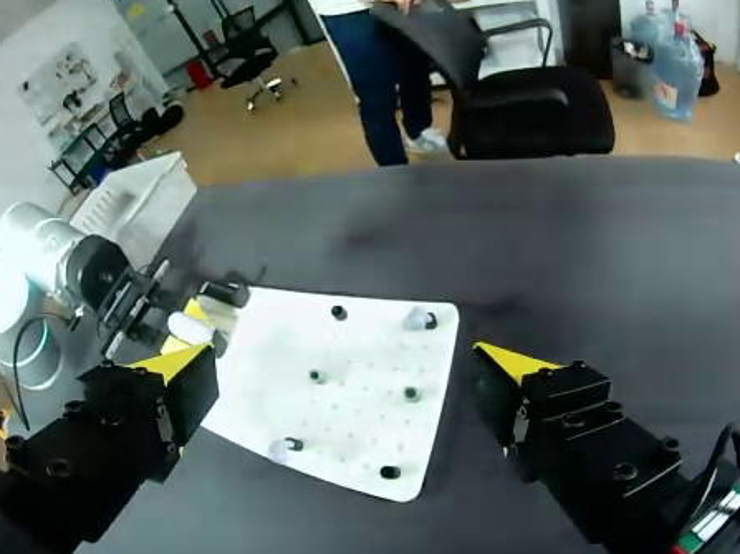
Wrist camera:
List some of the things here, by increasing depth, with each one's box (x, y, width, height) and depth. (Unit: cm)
- white perforated board: [202, 288, 257, 215]; 25.5 cm
- black office chair: [217, 7, 66, 105]; 262.5 cm
- black office chair: [103, 93, 58, 77]; 285.1 cm

